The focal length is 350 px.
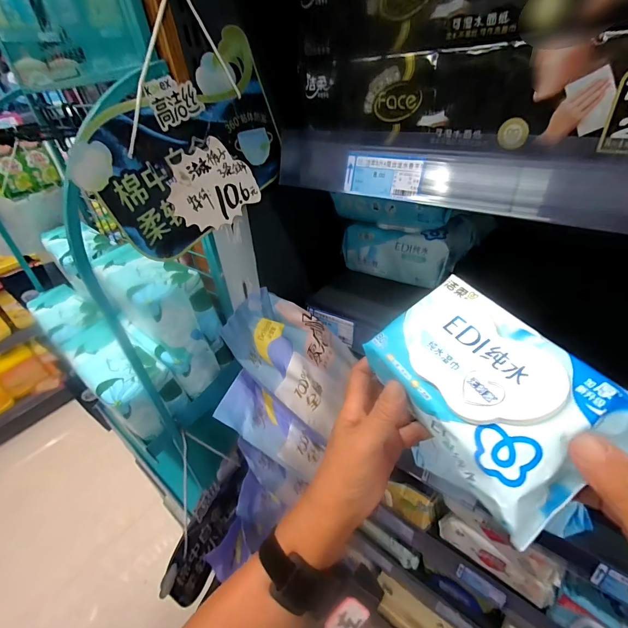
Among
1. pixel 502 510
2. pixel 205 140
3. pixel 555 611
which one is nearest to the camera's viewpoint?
pixel 502 510

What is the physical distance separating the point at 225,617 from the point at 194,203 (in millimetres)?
359

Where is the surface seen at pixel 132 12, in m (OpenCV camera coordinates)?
(-0.165, -0.273, 0.319)

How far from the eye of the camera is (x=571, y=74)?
0.777ft

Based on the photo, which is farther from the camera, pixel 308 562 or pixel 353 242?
pixel 353 242

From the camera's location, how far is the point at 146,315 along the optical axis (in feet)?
1.44

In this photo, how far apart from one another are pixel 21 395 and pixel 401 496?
2113mm

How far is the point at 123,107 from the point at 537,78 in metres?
0.32

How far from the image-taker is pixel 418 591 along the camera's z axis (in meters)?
0.85

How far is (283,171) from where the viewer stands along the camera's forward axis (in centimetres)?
43.0

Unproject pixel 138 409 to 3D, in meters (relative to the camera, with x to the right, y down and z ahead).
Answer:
(-0.232, 0.126, 0.466)

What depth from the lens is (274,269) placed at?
1.694ft

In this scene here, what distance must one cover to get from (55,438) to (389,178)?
8.782ft

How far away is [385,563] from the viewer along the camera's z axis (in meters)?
0.87

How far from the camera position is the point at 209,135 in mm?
358

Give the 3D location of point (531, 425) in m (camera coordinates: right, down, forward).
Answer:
(0.136, 0.070, 0.220)

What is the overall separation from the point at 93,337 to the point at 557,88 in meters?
0.62

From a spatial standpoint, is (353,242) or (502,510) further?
(353,242)

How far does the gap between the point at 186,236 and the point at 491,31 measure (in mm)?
296

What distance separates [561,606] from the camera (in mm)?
548

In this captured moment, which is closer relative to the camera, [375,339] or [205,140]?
[375,339]

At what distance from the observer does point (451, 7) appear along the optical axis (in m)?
0.26

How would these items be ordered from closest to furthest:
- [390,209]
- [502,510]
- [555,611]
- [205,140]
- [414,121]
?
1. [502,510]
2. [414,121]
3. [205,140]
4. [390,209]
5. [555,611]
